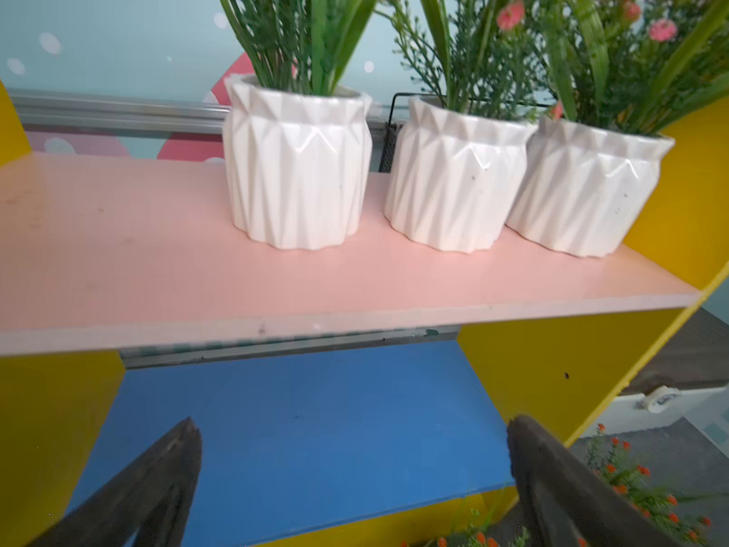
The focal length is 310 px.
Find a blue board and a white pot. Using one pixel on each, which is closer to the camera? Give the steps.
Blue board: pixel (341, 437), depth ~ 36.6 cm
White pot: pixel (298, 143), depth ~ 16.1 cm
Compare the depths: 16.1 < 36.6
Answer: white pot
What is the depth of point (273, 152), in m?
0.163
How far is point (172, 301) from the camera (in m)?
0.144
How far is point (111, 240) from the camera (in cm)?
17.4
